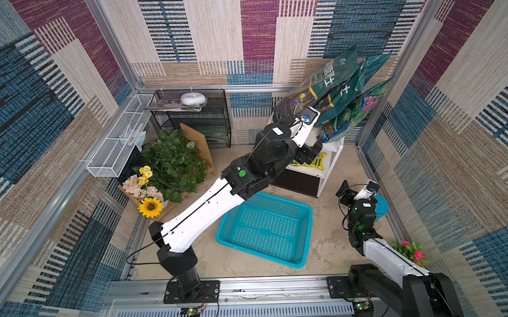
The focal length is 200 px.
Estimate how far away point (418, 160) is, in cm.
82.8
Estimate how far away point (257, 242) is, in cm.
86.7
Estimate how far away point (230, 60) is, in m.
0.868
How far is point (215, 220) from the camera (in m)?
0.441
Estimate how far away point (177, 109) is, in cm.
81.4
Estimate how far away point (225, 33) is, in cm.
78.1
